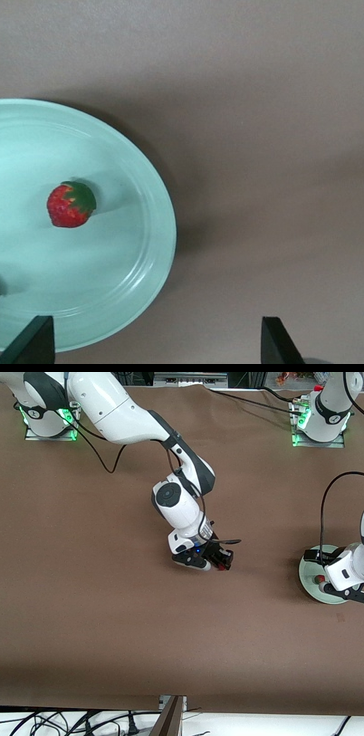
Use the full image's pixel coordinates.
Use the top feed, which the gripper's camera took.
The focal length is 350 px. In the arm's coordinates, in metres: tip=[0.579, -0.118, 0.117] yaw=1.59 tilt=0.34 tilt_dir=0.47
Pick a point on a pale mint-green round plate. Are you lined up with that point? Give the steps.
Pale mint-green round plate: at (126, 269)
Spot straight below the gripper: (143, 217)
Error right in the image: about -0.017 m
Error up in the image: about -0.045 m
Image right, in the arm's axes = (cos(yaw), sin(yaw)) = (cos(1.59), sin(1.59)) = (-0.019, 1.000)
Image up, in the arm's axes = (-sin(yaw), cos(yaw)) = (-1.000, -0.019)
Move = error right * image right + error up * image up = -0.017 * (-0.019, 1.000) + (-0.045) * (-1.000, -0.019) = (0.045, -0.016) m
Target = tip + move = (0.579, -0.118) + (0.045, -0.016) = (0.624, -0.134) m
Length of the move = sqrt(0.045^2 + (-0.016)^2) = 0.048 m
Lined up (within 0.02 m)? 0.048 >= 0.02, so no
